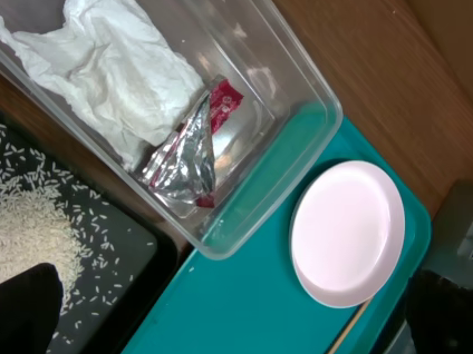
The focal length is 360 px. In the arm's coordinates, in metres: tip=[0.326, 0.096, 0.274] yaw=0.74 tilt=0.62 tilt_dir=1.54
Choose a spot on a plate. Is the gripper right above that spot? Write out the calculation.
Plate: pixel (349, 215)
Where the gripper would land: (104, 182)
Offset right in the picture ~ 0.304 m
Offset up in the picture ~ -0.053 m
Picture right, in the arm's axes = (cos(yaw), sin(yaw)) = (cos(0.74), sin(0.74)) = (0.738, 0.674)
Picture up, in the arm's axes = (-sin(yaw), cos(yaw)) = (-0.674, 0.738)
Move = offset right * picture right + offset up * picture up = 0.304 * (0.738, 0.674) + (-0.053) * (-0.674, 0.738) = (0.260, 0.166) m
Target = tip + move = (0.326, 0.096) + (0.260, 0.166) = (0.586, 0.262) m
Distance to move = sqrt(0.260**2 + 0.166**2) = 0.308 m
Lined up (within 0.02 m)? 0.308 >= 0.02, so no
